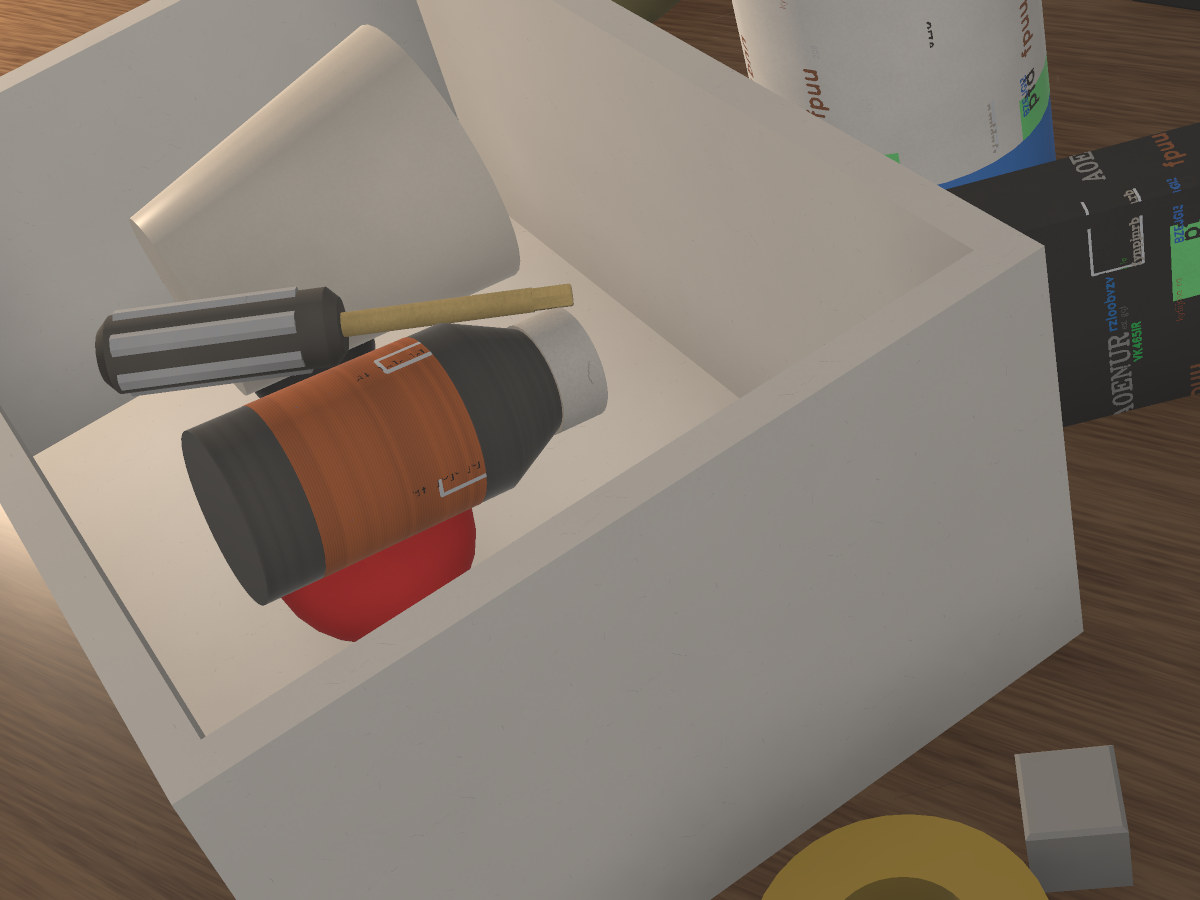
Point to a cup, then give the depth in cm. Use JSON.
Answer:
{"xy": [337, 195], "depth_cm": 48.4}

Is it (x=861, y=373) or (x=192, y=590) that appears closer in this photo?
(x=861, y=373)

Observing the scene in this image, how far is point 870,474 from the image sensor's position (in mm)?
367

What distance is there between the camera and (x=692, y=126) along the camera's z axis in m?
0.453

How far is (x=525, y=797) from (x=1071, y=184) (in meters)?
0.214

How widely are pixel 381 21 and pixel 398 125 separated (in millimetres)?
114

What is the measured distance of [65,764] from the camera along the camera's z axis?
19.40 inches

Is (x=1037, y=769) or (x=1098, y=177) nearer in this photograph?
(x=1037, y=769)

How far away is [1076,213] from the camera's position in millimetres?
445

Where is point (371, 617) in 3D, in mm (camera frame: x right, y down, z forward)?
(-59, 43, 462)

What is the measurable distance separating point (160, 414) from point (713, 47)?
253 millimetres

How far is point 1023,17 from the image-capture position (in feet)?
1.650

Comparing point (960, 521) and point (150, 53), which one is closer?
point (960, 521)

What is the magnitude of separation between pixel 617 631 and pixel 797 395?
0.189 feet

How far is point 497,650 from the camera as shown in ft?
1.097

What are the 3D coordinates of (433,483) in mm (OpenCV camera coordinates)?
(-39, 8, 422)

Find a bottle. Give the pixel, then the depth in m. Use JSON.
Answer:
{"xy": [386, 445], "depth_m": 0.415}

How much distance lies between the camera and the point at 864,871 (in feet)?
1.260

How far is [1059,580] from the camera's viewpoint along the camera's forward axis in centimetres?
42.3
